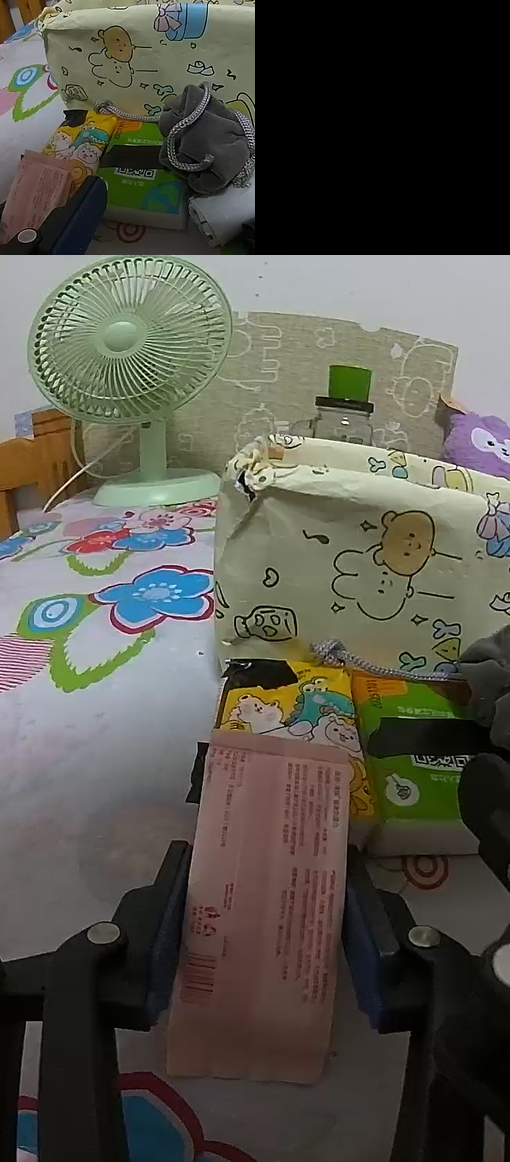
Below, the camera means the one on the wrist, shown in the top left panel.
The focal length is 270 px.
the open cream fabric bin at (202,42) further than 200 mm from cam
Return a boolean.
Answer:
False
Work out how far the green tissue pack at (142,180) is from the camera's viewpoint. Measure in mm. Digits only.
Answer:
150
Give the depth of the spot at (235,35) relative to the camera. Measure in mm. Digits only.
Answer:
128
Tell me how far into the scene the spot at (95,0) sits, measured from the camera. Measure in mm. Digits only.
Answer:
221
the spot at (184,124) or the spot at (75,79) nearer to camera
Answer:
spot at (184,124)
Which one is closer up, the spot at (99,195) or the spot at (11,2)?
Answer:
spot at (99,195)
